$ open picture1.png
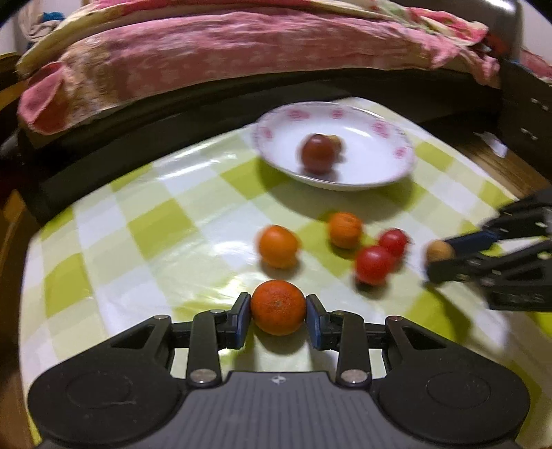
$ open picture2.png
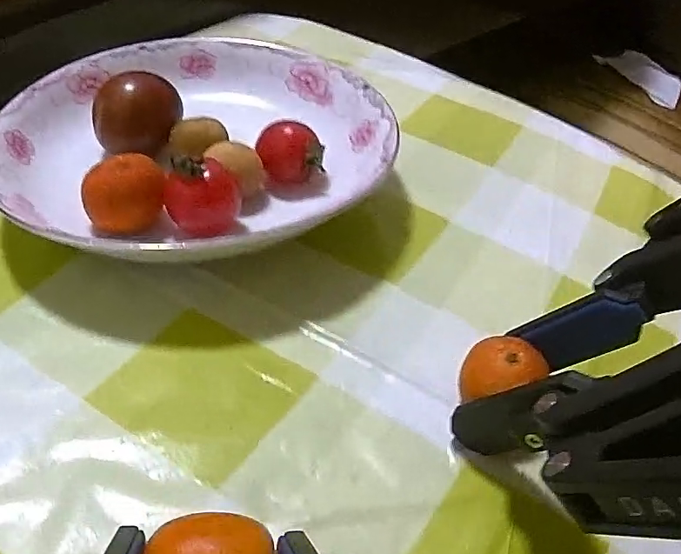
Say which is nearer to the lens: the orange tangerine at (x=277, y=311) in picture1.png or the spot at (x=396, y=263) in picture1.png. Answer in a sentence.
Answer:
Comparing the orange tangerine at (x=277, y=311) in picture1.png and the spot at (x=396, y=263) in picture1.png, the smaller distance from the camera belongs to the orange tangerine at (x=277, y=311) in picture1.png.
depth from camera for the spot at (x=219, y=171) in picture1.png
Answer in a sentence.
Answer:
From the lens, the spot at (x=219, y=171) in picture1.png is about 27.0 centimeters away.
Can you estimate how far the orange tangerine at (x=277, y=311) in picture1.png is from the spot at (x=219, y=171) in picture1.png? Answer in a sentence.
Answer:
Going straight from the spot at (x=219, y=171) in picture1.png to the orange tangerine at (x=277, y=311) in picture1.png covers 18.9 centimeters.
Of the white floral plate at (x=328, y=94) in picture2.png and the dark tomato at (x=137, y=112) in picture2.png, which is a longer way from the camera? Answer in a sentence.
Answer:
For the white floral plate at (x=328, y=94) in picture2.png versus the dark tomato at (x=137, y=112) in picture2.png, the deeper object is the white floral plate.
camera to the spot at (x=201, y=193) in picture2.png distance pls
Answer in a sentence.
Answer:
Measured from the camera, the spot at (x=201, y=193) in picture2.png is 23.4 centimeters away.
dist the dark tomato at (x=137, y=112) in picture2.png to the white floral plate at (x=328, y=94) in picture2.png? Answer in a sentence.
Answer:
The vector from the dark tomato at (x=137, y=112) in picture2.png to the white floral plate at (x=328, y=94) in picture2.png has a length of 9.7 centimeters.
